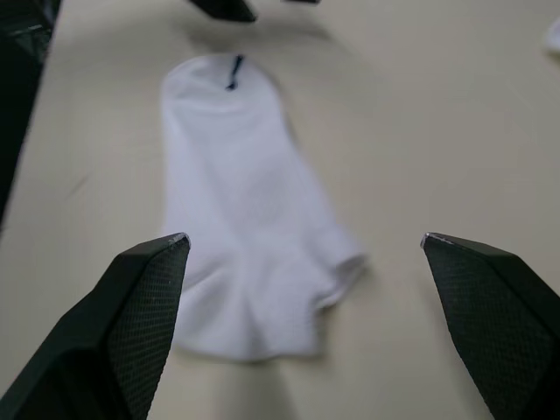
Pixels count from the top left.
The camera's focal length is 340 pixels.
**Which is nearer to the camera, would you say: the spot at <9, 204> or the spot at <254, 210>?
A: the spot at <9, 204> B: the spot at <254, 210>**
B: the spot at <254, 210>

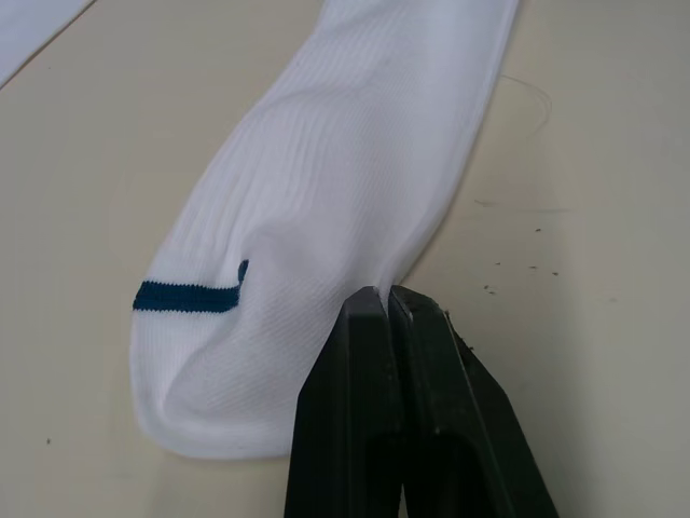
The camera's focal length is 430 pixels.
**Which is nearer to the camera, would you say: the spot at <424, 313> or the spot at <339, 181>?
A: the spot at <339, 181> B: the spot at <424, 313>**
B: the spot at <424, 313>

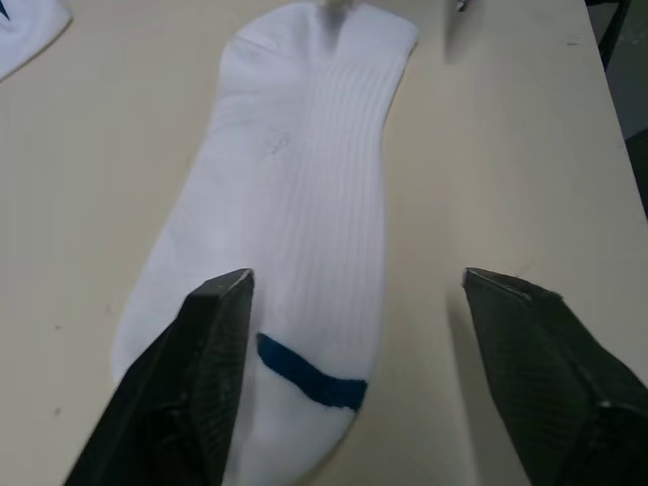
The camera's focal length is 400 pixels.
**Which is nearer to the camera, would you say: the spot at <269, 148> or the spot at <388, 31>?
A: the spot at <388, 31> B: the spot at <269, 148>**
B: the spot at <269, 148>

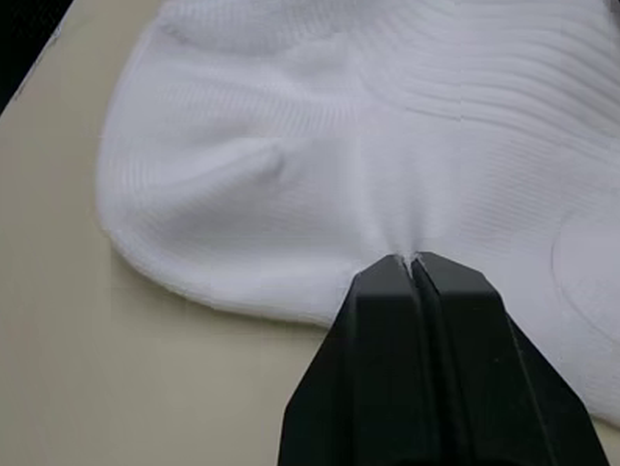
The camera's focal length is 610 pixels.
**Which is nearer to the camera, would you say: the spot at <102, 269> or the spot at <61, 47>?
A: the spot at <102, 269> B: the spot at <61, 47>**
A: the spot at <102, 269>

